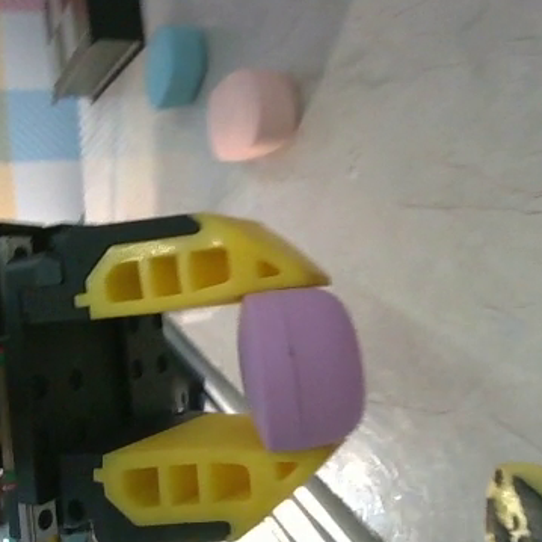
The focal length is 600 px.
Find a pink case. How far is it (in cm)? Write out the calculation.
Location: (251, 113)
Opposite edges: (254, 68), (254, 159)
Size in pixels = 159 - 68 = 91 px
True size: about 4.3 cm
Distance = focal length * true size / size in pixels = 600 * 4.3 / 91 = 28.4 cm
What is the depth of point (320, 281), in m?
0.157
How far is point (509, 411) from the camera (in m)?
0.196
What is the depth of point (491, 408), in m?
0.203
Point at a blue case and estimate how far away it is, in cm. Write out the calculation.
Location: (175, 65)
Opposite edges: (176, 26), (176, 106)
Size in pixels = 106 - 26 = 80 px
True size: about 4.8 cm
Distance = focal length * true size / size in pixels = 600 * 4.8 / 80 = 36.0 cm
